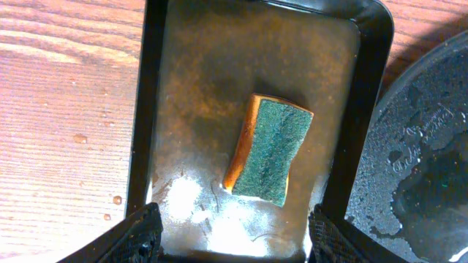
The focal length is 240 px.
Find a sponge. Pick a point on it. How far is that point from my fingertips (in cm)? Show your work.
Where the fingertips would meet: at (233, 216), depth ≈ 9.5 cm
Sponge: at (276, 121), depth ≈ 19.5 cm
Forward = object depth − fingertip depth = 19.5 − 9.5 = 10.0 cm
Right of the fingertips ≈ 3.4 cm
Down from the fingertips ≈ -4.2 cm
Straight-line distance = √(forward² + right² + down²) = √(10.0² + 3.4² + (-4.2)²) = 11.4 cm
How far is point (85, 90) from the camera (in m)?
0.207
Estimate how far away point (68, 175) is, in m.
0.219
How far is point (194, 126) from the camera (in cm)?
21.8
